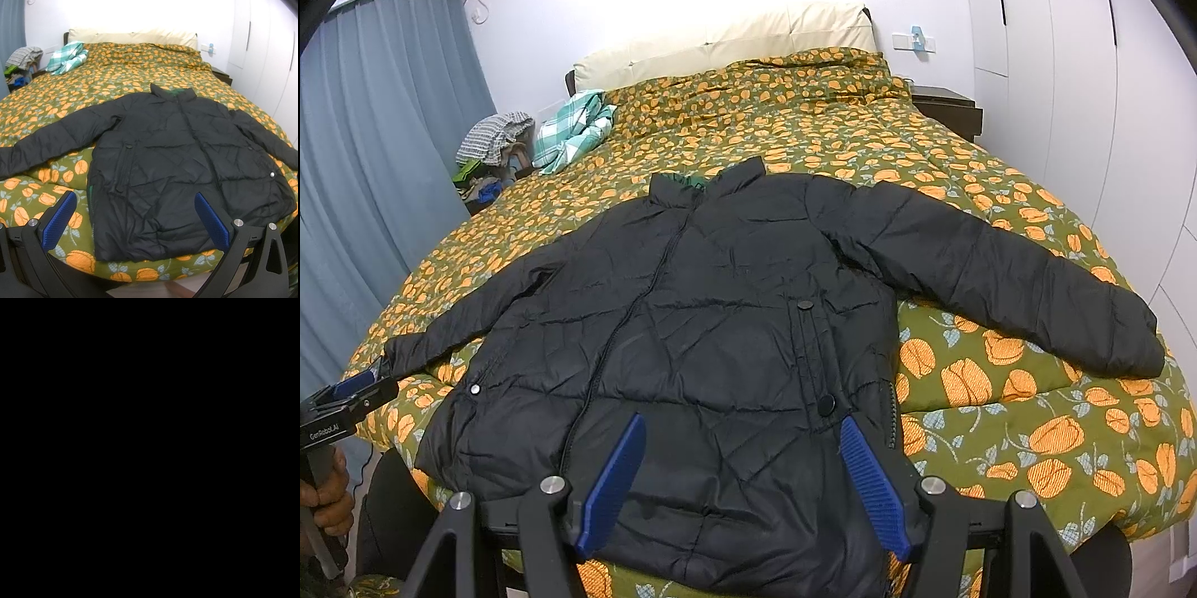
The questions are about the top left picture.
From where this photo was taken, how far away is the floral bedspread at pixel (67, 96) in mm? Number only. -> 587
How far away from the viewer does pixel (137, 70) sit in mm? Number only. -> 1035
Which is the far one, pixel (71, 52) or the black quilted jacket at pixel (182, 160)? -> pixel (71, 52)
I want the one farther from the camera, pixel (197, 190) or pixel (189, 259). -> pixel (197, 190)
Say which is nearer to the lens: pixel (55, 229) or pixel (219, 258). -> pixel (55, 229)
Estimate the distance from the camera to pixel (89, 260). I need it in mm. Number only. -> 155
